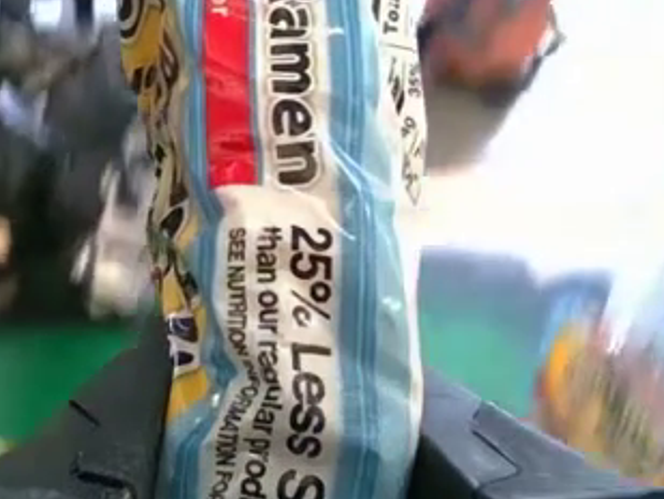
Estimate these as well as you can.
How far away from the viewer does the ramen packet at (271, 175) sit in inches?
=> The ramen packet at (271, 175) sits about 2.9 inches away.
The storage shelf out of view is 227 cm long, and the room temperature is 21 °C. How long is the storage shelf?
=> 227 cm
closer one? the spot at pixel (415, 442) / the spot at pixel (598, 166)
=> The spot at pixel (415, 442) is nearer.
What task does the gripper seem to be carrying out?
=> Picking up or moving a food packet
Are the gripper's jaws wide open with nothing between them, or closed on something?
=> Closed on something
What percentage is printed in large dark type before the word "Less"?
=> 25%
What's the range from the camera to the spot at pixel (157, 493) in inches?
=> I'd say 2.6 inches.
